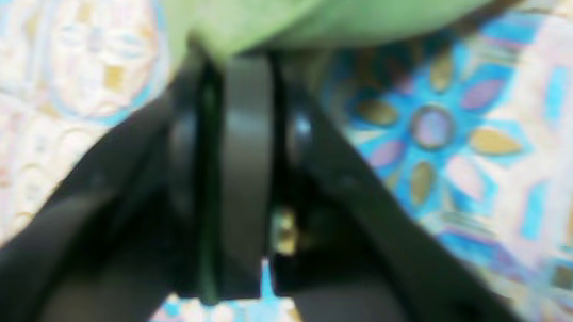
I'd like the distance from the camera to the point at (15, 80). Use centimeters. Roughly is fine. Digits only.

34

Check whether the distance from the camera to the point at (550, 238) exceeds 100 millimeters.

yes

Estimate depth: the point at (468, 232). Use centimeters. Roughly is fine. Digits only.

22

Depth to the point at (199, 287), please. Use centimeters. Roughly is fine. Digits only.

10

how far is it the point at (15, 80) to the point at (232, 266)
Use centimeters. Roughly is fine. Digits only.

29

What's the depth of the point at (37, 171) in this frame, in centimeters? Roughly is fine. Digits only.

33

